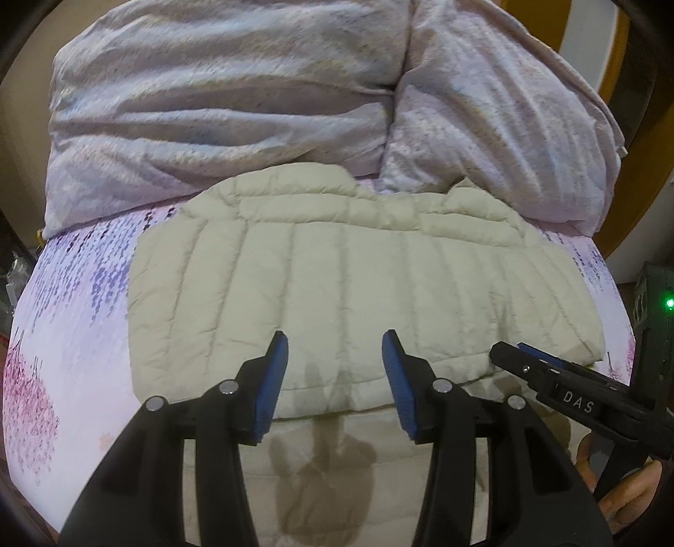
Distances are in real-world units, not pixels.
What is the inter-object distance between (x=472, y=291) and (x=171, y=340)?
276 millimetres

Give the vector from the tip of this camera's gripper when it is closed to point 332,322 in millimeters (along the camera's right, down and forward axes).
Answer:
(-3, 4, 78)

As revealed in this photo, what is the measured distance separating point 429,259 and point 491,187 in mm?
192

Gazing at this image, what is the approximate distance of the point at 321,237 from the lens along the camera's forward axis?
0.252 m

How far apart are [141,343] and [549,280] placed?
446 mm

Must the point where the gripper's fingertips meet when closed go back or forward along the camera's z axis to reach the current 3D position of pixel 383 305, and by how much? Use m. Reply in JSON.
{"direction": "forward", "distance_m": 0.086}

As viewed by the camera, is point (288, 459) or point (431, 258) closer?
point (288, 459)

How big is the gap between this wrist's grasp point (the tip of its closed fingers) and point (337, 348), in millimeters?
69

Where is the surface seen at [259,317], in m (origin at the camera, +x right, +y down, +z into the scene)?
(-0.063, 0.035, 0.205)

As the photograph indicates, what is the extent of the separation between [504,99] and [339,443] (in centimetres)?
44.4

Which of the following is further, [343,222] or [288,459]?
[343,222]

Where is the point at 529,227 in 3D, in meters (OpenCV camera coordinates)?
(0.323, -0.080, 0.338)

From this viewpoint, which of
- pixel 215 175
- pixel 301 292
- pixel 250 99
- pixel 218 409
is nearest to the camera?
pixel 218 409

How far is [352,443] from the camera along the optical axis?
5.99 inches

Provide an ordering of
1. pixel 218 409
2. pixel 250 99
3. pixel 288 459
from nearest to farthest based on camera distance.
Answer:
pixel 218 409, pixel 288 459, pixel 250 99

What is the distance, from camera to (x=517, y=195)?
330 millimetres

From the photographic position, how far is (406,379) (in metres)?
0.086

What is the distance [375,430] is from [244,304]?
0.480 feet

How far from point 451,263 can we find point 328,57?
277mm

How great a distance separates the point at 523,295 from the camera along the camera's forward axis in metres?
0.239

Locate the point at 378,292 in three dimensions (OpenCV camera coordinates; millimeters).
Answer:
(38, 15, 226)

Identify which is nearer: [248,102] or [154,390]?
[154,390]

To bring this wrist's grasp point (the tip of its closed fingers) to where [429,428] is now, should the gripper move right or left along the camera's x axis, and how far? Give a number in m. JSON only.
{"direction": "right", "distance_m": 0.028}

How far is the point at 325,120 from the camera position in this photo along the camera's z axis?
0.283 m

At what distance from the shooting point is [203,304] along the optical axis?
0.203 meters

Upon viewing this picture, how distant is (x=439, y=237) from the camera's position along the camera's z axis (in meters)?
0.288

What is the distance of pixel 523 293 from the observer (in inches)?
9.47
